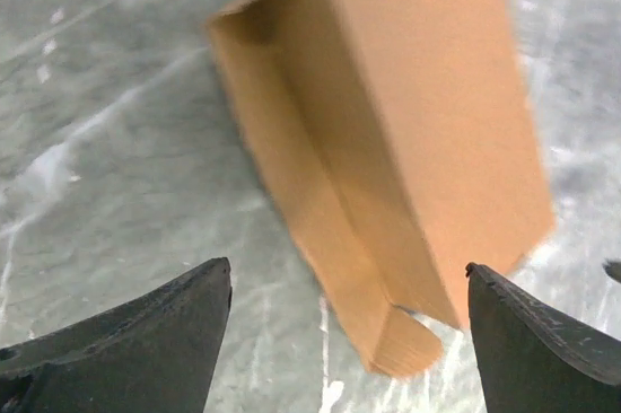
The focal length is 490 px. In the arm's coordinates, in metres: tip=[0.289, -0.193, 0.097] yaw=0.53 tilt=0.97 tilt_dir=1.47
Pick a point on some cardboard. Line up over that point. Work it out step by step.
Cardboard: pixel (364, 44)
Going straight down, the gripper lands at: (228, 230)
Offset right in the image ~ 0.026 m
Offset up in the image ~ 0.074 m
Image right, in the arm's axes = (cos(yaw), sin(yaw)) = (cos(0.53), sin(0.53)) = (0.863, 0.506)
Image up, in the arm's axes = (-sin(yaw), cos(yaw)) = (-0.506, 0.863)
Move = offset right * image right + offset up * image up = 0.026 * (0.863, 0.506) + 0.074 * (-0.506, 0.863) = (-0.015, 0.077) m
Target = tip + move = (0.289, -0.193) + (-0.015, 0.077) = (0.274, -0.116) m
Length of the move = sqrt((-0.015)**2 + 0.077**2) = 0.078 m
Lined up to begin with (within 0.02 m)? 0.078 >= 0.02, so no
